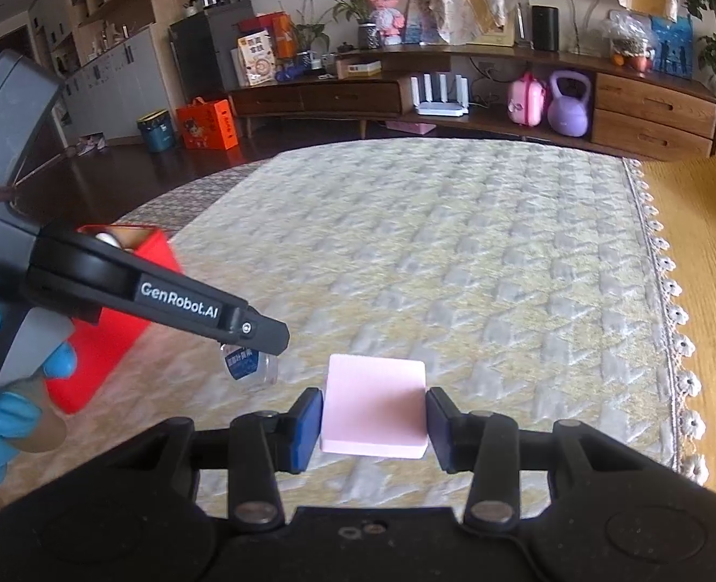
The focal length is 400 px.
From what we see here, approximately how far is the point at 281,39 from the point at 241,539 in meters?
2.55

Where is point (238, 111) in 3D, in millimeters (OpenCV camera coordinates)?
(-745, -1105, 2226)

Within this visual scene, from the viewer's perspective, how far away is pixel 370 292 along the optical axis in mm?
322

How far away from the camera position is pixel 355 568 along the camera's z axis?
0.144 feet

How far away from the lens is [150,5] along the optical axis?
221.0 centimetres

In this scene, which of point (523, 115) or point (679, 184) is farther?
point (523, 115)

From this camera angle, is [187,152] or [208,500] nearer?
[208,500]

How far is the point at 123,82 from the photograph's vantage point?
2667mm

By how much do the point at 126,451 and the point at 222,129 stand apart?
2.47 meters

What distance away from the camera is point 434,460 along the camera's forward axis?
205 mm

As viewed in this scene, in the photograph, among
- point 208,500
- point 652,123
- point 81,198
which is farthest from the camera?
point 81,198

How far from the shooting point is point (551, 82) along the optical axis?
4.286 ft

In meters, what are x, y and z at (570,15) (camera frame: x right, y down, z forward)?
(0.904, -1.213, 1.261)

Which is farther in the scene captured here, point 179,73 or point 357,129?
point 179,73

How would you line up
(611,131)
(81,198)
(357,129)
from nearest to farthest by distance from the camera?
(611,131)
(357,129)
(81,198)

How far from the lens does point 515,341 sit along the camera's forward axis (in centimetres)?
26.0

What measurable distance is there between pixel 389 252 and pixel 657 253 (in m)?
0.26

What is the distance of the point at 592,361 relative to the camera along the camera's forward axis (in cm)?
23.4

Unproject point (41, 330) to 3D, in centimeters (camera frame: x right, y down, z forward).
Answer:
(-13.1, 1.5, 12.7)

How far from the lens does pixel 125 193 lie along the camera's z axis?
212.9 cm

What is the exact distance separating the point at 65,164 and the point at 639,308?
499.7 centimetres

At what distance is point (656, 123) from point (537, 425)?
149.3 cm

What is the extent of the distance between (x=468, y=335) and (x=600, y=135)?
1445 millimetres
